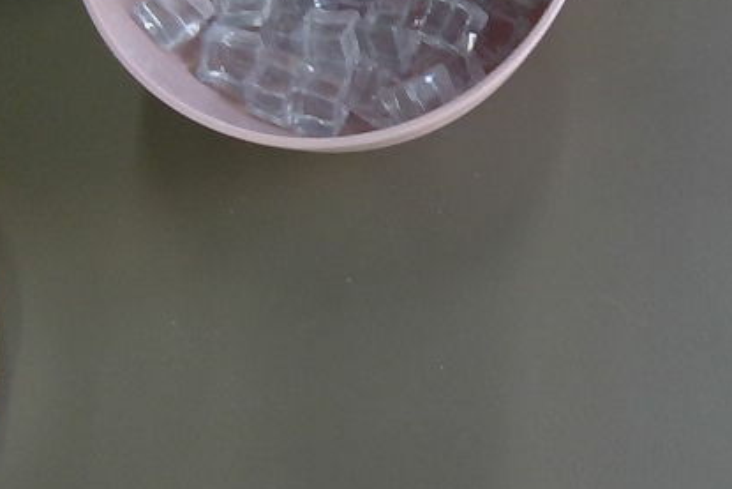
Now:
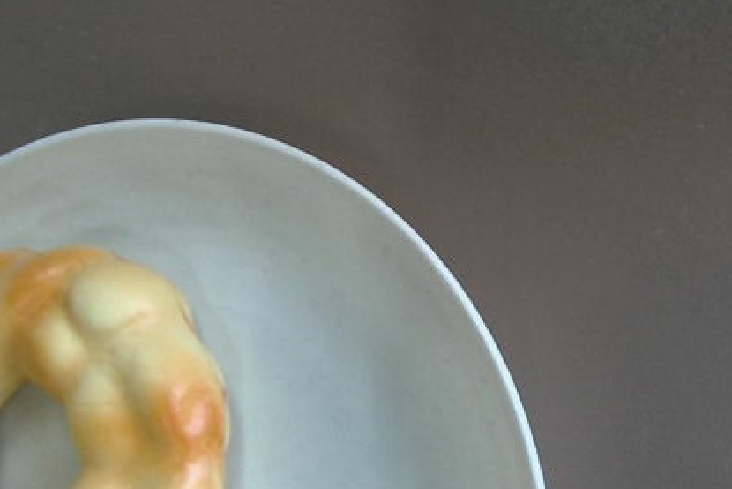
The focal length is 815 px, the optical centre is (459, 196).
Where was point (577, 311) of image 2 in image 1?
[17, 297]
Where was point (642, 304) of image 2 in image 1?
[48, 299]
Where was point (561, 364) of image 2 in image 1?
[3, 322]
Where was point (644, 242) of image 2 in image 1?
[57, 269]
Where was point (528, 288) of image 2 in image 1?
out of view
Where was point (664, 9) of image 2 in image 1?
[98, 154]
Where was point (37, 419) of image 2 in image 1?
out of view
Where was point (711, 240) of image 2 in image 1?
[87, 273]
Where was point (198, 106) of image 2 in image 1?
out of view
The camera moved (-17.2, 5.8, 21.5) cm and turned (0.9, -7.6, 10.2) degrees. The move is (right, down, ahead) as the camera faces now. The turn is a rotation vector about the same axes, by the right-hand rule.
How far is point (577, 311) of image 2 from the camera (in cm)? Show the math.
Match in image 1: (17, 297)
Lens distortion: small
Corrected for the turn = (17, 297) rotated by (-0.9, 7.6, -10.2) degrees = (171, 367)
Disparity in x = 171 − 577 = -406 px
Pixels from centre = 171 − 459 = -288 px
Depth = (focal length × move right − pixels from centre × move ahead) / disparity = (815 × (-17.2) − (-288) × 21.5) / (-406) = (-14018 − (-6192)) / (-406) = -7826 / (-406) = 19.3 cm
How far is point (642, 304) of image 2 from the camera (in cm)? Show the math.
Match in image 1: (48, 299)
Lens distortion: small
Corrected for the turn = (48, 299) rotated by (-0.9, 7.6, -10.2) degrees = (198, 364)
Disparity in x = 198 − 642 = -444 px
Pixels from centre = 198 − 459 = -261 px
Depth = (focal length × move right − pixels from centre × move ahead) / disparity = (815 × (-17.2) − (-261) × 21.5) / (-444) = (-14018 − (-5611.5)) / (-444) = -8406.5 / (-444) = 18.9 cm
